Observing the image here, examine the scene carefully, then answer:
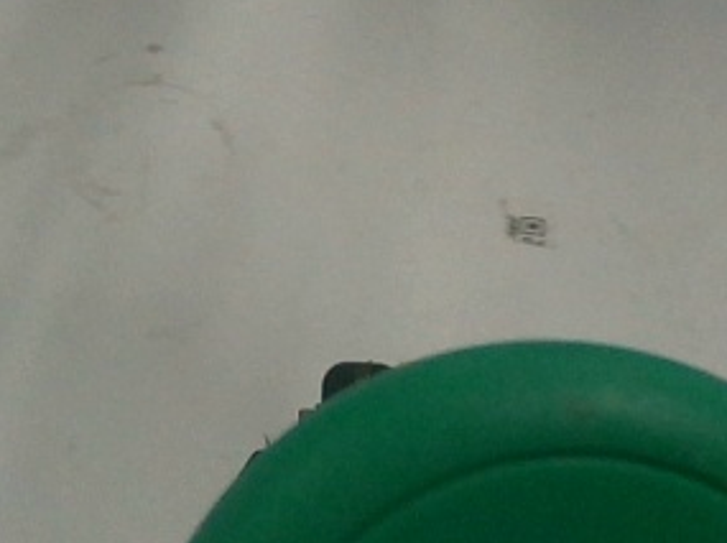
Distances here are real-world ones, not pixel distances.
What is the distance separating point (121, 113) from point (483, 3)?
151mm

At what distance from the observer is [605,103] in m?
0.374

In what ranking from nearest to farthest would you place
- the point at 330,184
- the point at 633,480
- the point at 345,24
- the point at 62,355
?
the point at 633,480 < the point at 62,355 < the point at 330,184 < the point at 345,24

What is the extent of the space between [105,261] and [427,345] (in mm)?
99

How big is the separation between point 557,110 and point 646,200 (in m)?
0.049

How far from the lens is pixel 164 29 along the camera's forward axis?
38.0 cm

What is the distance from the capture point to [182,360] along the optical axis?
0.937 ft

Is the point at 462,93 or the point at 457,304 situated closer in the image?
the point at 457,304

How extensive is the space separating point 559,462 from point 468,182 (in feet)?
0.899

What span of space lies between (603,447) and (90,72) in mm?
321

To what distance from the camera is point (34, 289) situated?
0.975 feet

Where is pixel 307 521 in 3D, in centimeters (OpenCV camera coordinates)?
(-0.4, 1.8, 7.3)

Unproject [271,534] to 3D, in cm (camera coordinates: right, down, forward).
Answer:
(-0.7, 1.9, 7.4)

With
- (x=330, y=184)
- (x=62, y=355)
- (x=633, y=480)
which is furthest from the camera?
(x=330, y=184)

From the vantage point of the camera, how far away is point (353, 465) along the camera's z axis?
7.4 cm

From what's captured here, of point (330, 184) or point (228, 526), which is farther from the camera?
point (330, 184)

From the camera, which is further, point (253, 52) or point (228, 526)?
point (253, 52)

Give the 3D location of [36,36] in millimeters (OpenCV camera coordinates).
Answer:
(-120, -86, 372)

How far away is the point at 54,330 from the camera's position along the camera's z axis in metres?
0.289

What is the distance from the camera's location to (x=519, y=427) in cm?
7.4

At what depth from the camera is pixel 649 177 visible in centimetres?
35.2

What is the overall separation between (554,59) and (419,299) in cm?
13.2

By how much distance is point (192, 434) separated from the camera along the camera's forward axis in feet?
0.886
